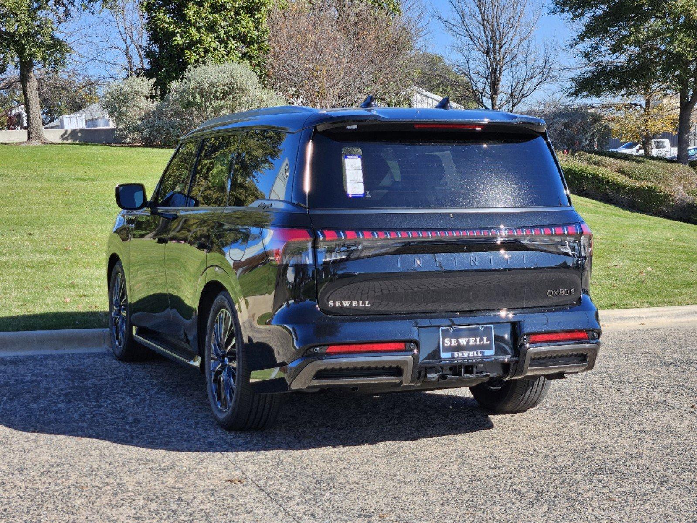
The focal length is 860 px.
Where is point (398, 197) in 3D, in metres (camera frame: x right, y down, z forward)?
(0.28, -0.36, 4.88)

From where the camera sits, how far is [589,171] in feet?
90.0

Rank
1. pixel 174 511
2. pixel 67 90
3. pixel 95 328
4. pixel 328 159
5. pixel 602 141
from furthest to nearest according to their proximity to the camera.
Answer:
pixel 67 90
pixel 602 141
pixel 95 328
pixel 328 159
pixel 174 511

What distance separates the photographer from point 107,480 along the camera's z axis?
14.6 feet

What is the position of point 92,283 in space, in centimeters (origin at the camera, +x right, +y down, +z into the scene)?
(-327, 29, 1100)

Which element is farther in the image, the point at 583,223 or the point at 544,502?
the point at 583,223

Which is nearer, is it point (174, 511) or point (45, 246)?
point (174, 511)

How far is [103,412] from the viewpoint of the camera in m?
5.82

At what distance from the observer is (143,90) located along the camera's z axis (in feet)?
128

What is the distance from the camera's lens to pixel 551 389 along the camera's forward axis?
680 centimetres

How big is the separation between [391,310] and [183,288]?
6.13 feet

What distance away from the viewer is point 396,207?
190 inches

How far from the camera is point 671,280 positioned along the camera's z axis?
42.9 feet

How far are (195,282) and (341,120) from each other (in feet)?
5.23

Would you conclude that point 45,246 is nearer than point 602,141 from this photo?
Yes

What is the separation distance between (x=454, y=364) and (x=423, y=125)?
1380 millimetres

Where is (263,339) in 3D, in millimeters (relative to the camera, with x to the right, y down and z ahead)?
(-477, 434, 4805)

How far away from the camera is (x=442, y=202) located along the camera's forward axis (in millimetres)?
4957

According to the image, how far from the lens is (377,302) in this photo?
467 centimetres

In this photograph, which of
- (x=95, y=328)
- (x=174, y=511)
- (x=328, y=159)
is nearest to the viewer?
(x=174, y=511)

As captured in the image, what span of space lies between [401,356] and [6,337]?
4645 mm

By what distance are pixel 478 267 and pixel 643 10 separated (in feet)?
103

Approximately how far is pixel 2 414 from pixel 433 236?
125 inches
